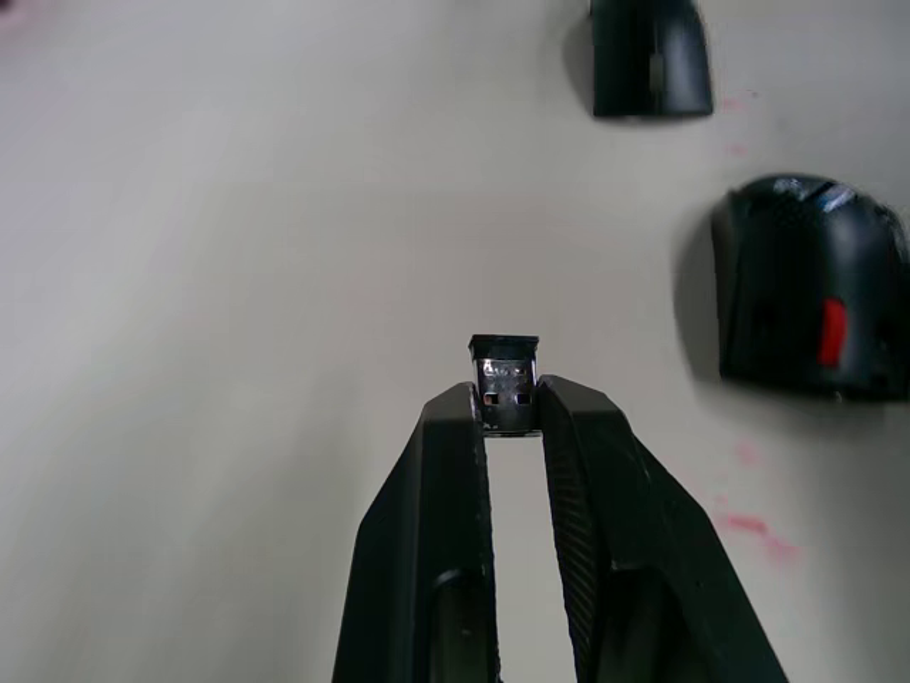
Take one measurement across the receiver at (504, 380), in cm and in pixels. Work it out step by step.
Actual size ≈ 1.8 cm
Opposite edges: (504, 335), (504, 434)
Size in the image = 434 - 335 = 99 px
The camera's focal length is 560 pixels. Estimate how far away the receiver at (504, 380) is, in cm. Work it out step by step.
Distance = focal length * actual size / size in the image = 560 * 1.8 / 99 = 10.2 cm
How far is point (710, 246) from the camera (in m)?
0.219
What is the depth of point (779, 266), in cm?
19.1
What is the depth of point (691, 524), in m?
0.064
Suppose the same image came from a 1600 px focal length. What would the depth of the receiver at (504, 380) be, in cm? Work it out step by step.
Distance = focal length * actual size / size in the image = 1600 * 1.8 / 99 = 29.1 cm
